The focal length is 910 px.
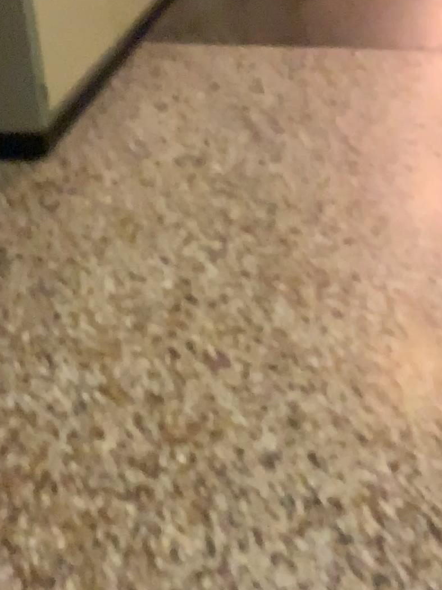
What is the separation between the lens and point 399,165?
9.10 feet

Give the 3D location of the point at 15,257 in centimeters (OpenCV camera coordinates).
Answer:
(-55, -10, 240)

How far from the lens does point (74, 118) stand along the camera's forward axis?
3120mm

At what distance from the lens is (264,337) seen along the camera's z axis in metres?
2.08

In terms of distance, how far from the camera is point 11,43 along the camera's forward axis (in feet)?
8.63

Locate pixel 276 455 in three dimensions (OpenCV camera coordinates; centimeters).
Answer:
(11, 31, 177)

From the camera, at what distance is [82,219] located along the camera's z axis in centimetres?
256

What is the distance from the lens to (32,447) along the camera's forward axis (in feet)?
5.91

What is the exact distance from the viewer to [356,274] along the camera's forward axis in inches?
90.1

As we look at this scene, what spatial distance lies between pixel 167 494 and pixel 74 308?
66 centimetres

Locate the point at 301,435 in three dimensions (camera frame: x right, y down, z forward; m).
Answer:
(0.16, 0.28, 1.81)

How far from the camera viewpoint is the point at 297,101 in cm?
319

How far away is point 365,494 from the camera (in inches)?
66.3

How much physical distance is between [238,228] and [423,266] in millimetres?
508
